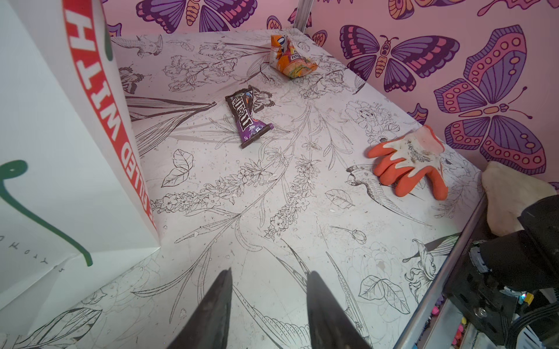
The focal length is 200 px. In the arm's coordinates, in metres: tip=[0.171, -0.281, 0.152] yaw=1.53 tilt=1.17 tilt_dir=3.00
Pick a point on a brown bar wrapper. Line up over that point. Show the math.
Brown bar wrapper: pixel (249, 117)
Spot straight below the gripper: (239, 314)
Error right in the picture ≈ -0.010 m (measured parallel to the ground, though from here the point appears right of the landing spot)
Error up in the picture ≈ 0.252 m
Picture right, in the arm's axes = (cos(yaw), sin(yaw)) = (cos(1.53), sin(1.53)) = (0.041, 0.999)
Picture up, in the arm's axes = (-sin(yaw), cos(yaw)) = (-0.999, 0.041)
Move = error right × picture right + error up × picture up = -0.010 × (0.041, 0.999) + 0.252 × (-0.999, 0.041) = (-0.252, 0.000) m
Goal = tip + move = (0.171, -0.281) + (-0.252, 0.000) = (-0.081, -0.281) m
Length of the move = √((-0.252)² + 0.000²) = 0.252 m
Already lined up (within 0.02 m)? 0.252 ≥ 0.02, so no
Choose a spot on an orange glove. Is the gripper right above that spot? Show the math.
Orange glove: pixel (411, 163)
Spot straight below the gripper: (239, 314)
Error right in the picture ≈ 0.304 m
Error up in the picture ≈ 0.225 m
Picture right, in the arm's axes = (cos(yaw), sin(yaw)) = (cos(1.53), sin(1.53)) = (0.041, 0.999)
Picture up, in the arm's axes = (-sin(yaw), cos(yaw)) = (-0.999, 0.041)
Move = error right × picture right + error up × picture up = 0.304 × (0.041, 0.999) + 0.225 × (-0.999, 0.041) = (-0.212, 0.313) m
Goal = tip + move = (0.171, -0.281) + (-0.212, 0.313) = (-0.041, 0.032) m
Length of the move = √((-0.212)² + 0.313²) = 0.378 m
Lined up (within 0.02 m)? 0.378 ≥ 0.02, so no
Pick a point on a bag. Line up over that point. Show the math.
Bag: pixel (45, 151)
Spot straight below the gripper: (239, 314)
Error right in the picture ≈ -0.120 m
Error up in the picture ≈ 0.050 m
Picture right, in the arm's axes = (cos(yaw), sin(yaw)) = (cos(1.53), sin(1.53)) = (0.041, 0.999)
Picture up, in the arm's axes = (-sin(yaw), cos(yaw)) = (-0.999, 0.041)
Move = error right × picture right + error up × picture up = -0.120 × (0.041, 0.999) + 0.050 × (-0.999, 0.041) = (-0.055, -0.118) m
Goal = tip + move = (0.171, -0.281) + (-0.055, -0.118) = (0.116, -0.399) m
Length of the move = √((-0.055)² + (-0.118)²) = 0.130 m
Already lined up (within 0.02 m)? 0.130 ≥ 0.02, so no
